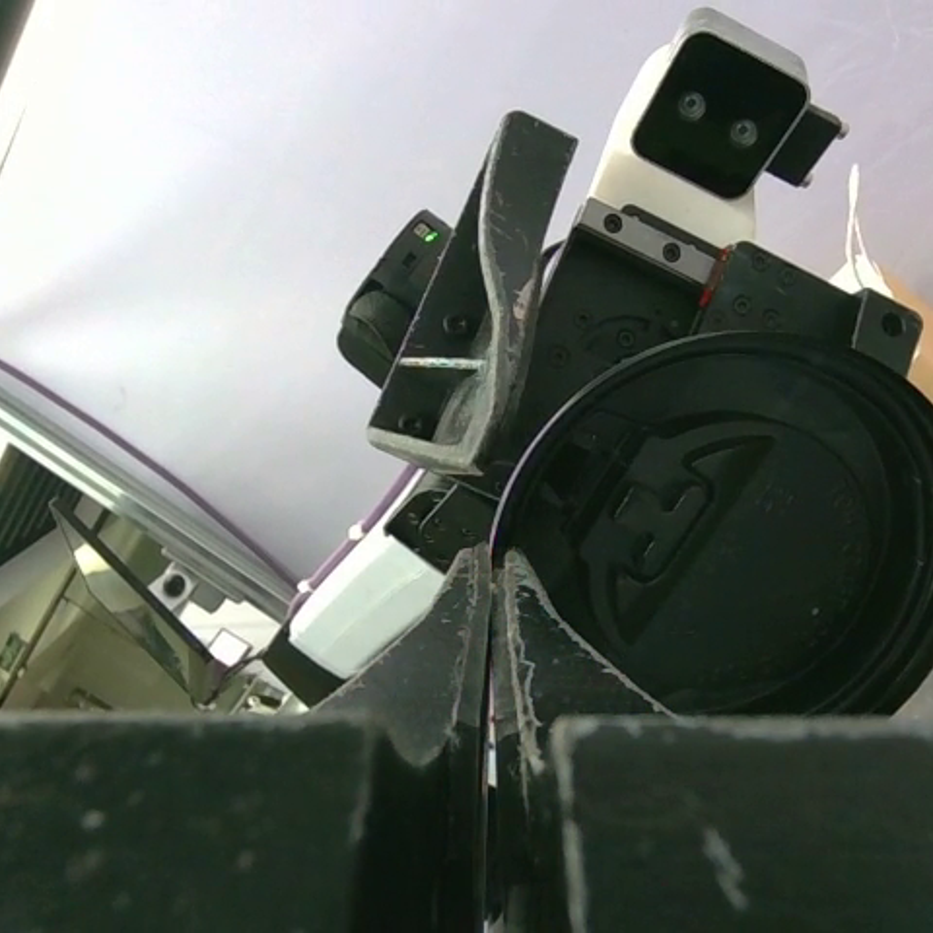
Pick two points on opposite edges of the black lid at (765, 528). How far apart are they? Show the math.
Real size: about 8.4 cm
Endpoints: (591, 383), (932, 666)
Size in pixels = sqrt((932 - 591)^2 + (666 - 383)^2) = 443 px
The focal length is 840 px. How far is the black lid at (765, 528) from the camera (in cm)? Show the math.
Distance from the camera = focal length * real size / size in pixels = 840 * 8.4 / 443 = 15.9 cm
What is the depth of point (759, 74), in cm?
24.3
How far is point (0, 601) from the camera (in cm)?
461.3
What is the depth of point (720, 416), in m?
0.15
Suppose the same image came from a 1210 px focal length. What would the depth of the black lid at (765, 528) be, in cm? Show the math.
Distance from the camera = focal length * real size / size in pixels = 1210 * 8.4 / 443 = 22.9 cm
